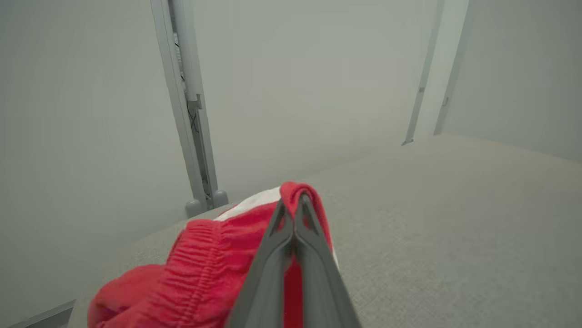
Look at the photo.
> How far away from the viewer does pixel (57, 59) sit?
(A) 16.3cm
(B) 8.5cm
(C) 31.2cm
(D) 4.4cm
C
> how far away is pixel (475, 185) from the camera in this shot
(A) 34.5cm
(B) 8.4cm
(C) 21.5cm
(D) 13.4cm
A
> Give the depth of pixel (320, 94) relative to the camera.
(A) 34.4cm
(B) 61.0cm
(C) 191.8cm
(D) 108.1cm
B
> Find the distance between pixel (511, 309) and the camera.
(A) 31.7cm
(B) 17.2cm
B
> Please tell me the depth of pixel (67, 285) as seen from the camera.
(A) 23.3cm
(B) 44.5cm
B
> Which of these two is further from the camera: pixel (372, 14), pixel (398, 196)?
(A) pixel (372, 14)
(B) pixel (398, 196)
A
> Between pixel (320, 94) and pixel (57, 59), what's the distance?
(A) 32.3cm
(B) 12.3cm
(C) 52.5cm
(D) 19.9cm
C
